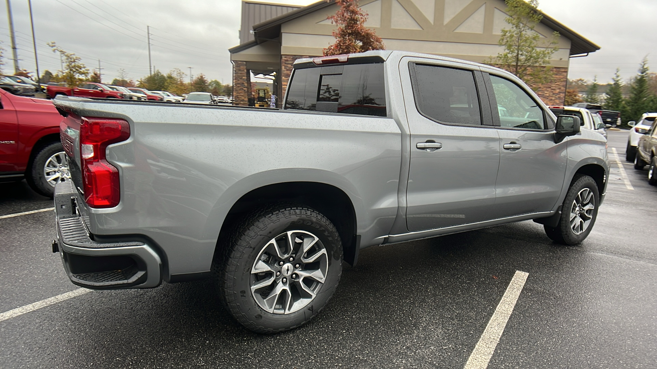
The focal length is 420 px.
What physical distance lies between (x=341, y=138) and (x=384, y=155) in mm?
375

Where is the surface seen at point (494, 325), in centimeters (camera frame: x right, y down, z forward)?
(116, 99, 293)

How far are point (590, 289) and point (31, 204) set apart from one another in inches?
259

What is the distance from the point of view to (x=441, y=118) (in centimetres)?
329

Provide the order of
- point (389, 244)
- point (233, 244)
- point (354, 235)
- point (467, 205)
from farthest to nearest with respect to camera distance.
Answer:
point (389, 244), point (467, 205), point (354, 235), point (233, 244)

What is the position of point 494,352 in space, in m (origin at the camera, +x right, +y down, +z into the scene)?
(1.03, 1.05, 2.61)

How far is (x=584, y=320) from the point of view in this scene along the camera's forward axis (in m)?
3.05

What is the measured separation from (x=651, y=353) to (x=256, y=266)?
2.56 m

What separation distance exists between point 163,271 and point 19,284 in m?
1.83

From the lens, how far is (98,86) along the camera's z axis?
28641mm

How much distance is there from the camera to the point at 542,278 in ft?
12.5

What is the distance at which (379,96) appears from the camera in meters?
3.17

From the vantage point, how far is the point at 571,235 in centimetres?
465

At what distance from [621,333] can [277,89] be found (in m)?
21.8

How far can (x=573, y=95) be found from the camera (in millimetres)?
52875

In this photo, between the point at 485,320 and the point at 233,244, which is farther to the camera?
the point at 485,320

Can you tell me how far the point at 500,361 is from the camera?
8.25 feet

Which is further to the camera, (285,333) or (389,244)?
(389,244)

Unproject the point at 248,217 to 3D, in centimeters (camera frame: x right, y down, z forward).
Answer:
(-48, 20, 253)

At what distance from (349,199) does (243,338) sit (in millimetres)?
1134

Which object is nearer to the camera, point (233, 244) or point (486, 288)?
point (233, 244)

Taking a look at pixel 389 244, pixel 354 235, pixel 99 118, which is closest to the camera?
pixel 99 118

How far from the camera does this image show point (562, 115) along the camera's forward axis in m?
4.02
